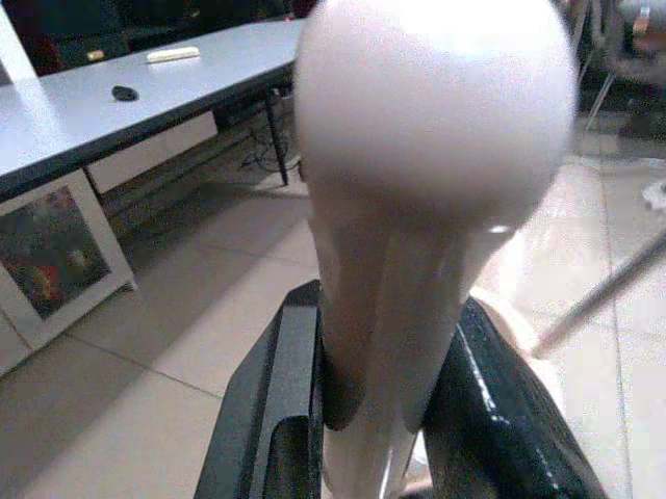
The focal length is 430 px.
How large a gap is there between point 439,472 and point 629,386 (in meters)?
0.981

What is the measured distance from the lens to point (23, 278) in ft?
3.288

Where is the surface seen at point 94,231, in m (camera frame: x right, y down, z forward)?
(-0.649, -0.048, 1.131)

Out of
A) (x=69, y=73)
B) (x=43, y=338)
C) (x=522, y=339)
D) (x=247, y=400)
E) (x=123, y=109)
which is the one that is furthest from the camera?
(x=43, y=338)

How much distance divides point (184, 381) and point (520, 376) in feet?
3.318

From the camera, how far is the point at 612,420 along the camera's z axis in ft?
2.596

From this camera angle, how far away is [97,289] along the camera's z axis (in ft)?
3.875

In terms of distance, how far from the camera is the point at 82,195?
1.080 metres

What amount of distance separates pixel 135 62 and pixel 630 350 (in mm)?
1225

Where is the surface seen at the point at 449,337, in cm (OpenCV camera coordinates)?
(1.6, 1.3, 6.2)

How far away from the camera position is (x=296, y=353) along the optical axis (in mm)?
67

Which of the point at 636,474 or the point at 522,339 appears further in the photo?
the point at 636,474

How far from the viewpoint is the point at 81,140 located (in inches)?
20.38

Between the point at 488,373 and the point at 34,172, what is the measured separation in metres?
0.555

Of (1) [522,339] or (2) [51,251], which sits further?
(2) [51,251]

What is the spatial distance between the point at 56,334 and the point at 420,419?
1.290 meters

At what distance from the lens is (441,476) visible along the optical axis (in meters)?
0.071

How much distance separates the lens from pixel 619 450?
29.46 inches

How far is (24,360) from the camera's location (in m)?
1.051

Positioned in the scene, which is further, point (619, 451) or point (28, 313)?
point (28, 313)

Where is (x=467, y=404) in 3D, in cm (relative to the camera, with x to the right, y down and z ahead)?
(1.9, 2.2, 6.1)

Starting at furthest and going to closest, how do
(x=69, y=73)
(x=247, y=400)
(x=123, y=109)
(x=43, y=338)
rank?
1. (x=43, y=338)
2. (x=69, y=73)
3. (x=123, y=109)
4. (x=247, y=400)

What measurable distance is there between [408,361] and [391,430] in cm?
2.0
